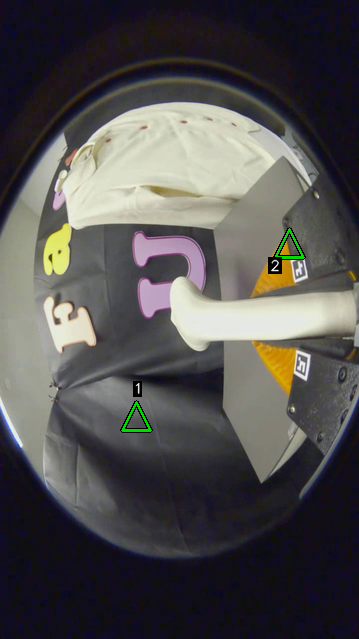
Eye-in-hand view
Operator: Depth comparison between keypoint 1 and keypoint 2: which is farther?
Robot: It's keypoint 1.
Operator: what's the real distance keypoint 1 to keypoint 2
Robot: Roughly 61.7 cm.
